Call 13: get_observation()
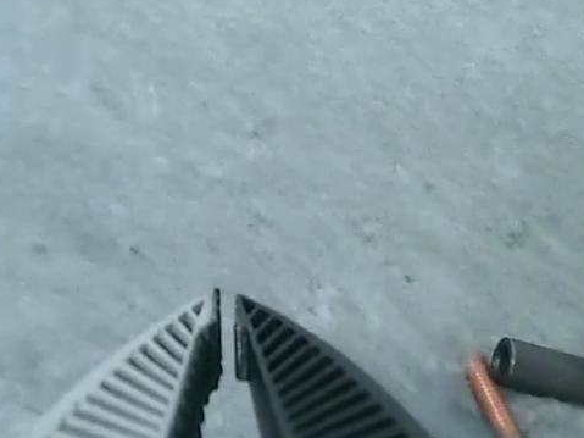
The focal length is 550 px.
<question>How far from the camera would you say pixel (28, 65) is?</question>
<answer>approximately 263 mm</answer>
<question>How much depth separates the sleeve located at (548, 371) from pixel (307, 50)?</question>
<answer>approximately 96 mm</answer>
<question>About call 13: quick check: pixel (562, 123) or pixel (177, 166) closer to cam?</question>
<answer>pixel (177, 166)</answer>
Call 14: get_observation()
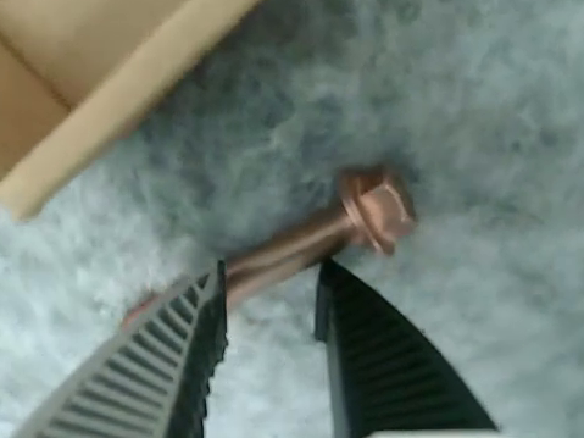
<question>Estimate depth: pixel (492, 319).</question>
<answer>approximately 130 mm</answer>
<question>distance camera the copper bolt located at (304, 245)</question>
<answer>approximately 125 mm</answer>
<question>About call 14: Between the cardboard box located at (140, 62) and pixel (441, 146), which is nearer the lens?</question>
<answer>the cardboard box located at (140, 62)</answer>
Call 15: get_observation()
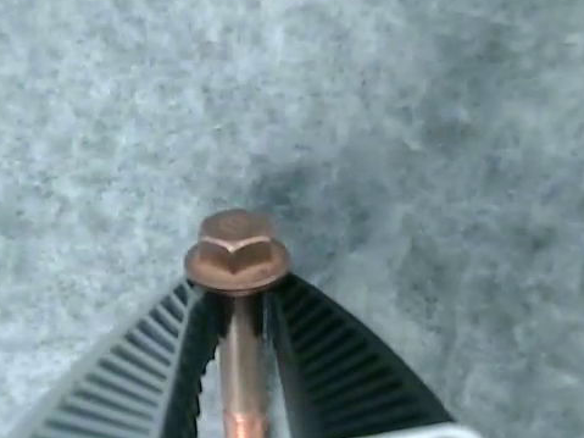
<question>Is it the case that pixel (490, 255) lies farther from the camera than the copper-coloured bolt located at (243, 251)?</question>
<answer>yes</answer>
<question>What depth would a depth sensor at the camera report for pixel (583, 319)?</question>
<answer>approximately 134 mm</answer>
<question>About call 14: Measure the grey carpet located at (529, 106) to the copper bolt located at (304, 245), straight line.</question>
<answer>approximately 55 mm</answer>
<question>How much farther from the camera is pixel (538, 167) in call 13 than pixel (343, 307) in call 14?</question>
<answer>144 mm</answer>
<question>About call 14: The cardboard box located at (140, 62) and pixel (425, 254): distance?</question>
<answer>approximately 75 mm</answer>
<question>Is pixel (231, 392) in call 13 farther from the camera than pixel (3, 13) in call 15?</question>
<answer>yes</answer>
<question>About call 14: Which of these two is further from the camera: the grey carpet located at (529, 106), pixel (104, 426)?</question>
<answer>the grey carpet located at (529, 106)</answer>
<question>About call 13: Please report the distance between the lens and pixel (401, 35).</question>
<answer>approximately 299 mm</answer>
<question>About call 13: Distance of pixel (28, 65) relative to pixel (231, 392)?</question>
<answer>approximately 188 mm</answer>
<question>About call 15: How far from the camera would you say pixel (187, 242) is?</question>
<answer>approximately 130 mm</answer>
